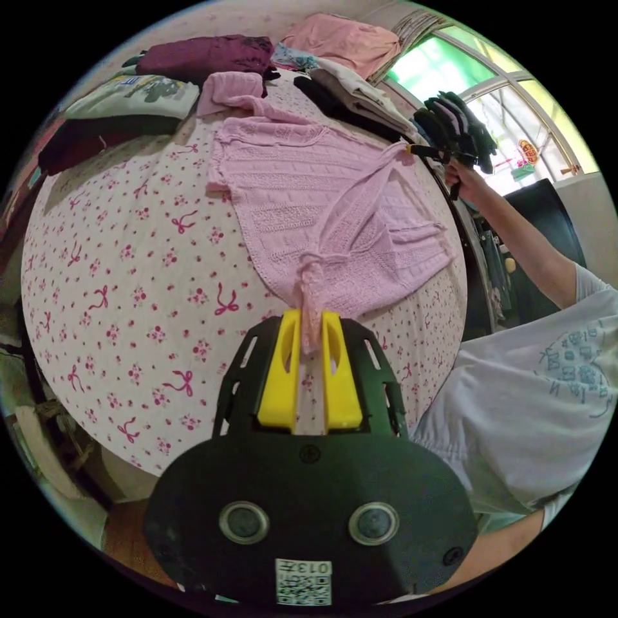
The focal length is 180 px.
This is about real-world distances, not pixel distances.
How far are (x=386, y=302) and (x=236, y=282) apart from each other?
0.655 feet

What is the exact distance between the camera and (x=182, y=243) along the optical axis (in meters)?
0.149

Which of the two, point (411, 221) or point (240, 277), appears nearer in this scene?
point (240, 277)

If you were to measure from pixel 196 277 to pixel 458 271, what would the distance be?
0.659 metres

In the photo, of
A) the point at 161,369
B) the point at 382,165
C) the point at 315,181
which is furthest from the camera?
the point at 382,165

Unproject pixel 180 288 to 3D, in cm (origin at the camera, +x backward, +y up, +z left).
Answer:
(-14.6, 2.4, 12.5)

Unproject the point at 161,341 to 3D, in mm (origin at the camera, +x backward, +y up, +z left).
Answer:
(-132, -26, 139)

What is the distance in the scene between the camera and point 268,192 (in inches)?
7.80

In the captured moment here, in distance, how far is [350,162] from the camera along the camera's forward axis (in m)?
0.282

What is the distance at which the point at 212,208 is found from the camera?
0.167m

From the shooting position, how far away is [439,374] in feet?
1.053

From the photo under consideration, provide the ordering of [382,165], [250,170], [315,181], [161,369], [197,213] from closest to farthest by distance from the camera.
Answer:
[161,369] → [197,213] → [250,170] → [315,181] → [382,165]

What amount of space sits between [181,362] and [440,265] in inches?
20.68

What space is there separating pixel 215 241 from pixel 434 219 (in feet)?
1.858

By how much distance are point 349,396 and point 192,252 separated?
186mm

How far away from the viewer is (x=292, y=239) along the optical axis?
0.203 meters

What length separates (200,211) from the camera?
0.160 metres

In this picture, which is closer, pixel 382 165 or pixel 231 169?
pixel 231 169

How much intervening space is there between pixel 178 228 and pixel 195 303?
0.085 metres

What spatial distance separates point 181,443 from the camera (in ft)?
0.401

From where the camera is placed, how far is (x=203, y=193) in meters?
0.162

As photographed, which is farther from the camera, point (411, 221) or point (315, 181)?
point (411, 221)

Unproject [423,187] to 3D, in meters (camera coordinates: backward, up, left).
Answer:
(-0.455, 0.425, -0.379)
